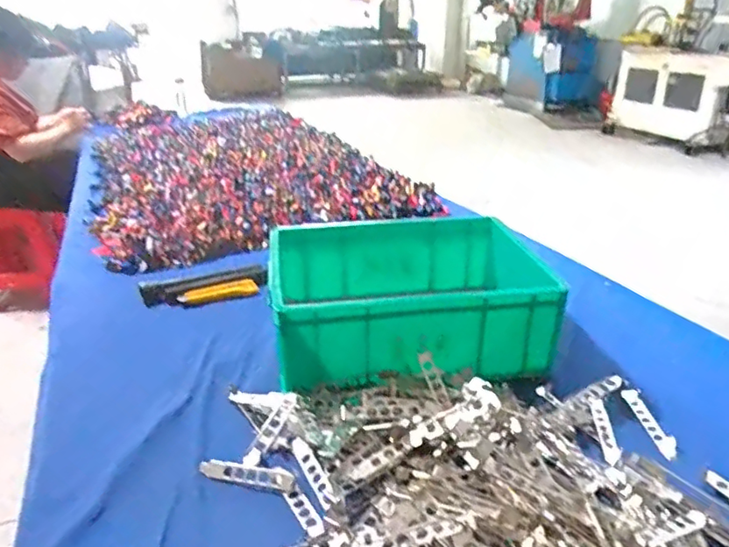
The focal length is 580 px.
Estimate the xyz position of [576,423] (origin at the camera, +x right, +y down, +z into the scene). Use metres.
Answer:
(0.272, 0.192, 0.739)

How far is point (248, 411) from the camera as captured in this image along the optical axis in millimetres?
774

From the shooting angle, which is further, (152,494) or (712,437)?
(712,437)

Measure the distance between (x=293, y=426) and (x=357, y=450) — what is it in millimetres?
106

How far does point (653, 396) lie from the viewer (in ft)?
2.598

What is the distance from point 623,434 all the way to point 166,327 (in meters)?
0.739

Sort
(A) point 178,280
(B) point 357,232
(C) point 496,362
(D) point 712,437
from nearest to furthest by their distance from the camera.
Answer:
(D) point 712,437
(C) point 496,362
(B) point 357,232
(A) point 178,280

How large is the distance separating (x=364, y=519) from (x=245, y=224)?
0.916 metres

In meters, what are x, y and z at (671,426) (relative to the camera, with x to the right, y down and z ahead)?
(0.393, 0.196, 0.739)

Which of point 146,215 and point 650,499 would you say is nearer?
point 650,499

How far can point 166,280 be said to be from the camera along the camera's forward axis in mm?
1155

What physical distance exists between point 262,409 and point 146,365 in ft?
0.803

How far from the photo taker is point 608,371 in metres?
0.856

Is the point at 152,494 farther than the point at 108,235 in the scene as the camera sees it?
No

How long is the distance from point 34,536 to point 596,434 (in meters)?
0.651

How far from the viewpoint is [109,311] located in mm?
1043

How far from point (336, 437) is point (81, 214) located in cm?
119.1

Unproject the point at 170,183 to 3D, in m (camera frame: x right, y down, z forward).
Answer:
(-0.589, -0.273, 1.740)

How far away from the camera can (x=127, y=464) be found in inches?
26.94

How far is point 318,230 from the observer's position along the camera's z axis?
3.335 ft

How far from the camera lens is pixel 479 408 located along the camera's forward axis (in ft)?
2.238

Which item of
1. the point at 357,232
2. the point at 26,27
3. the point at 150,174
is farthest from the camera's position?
the point at 26,27

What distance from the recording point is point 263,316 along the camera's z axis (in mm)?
1040
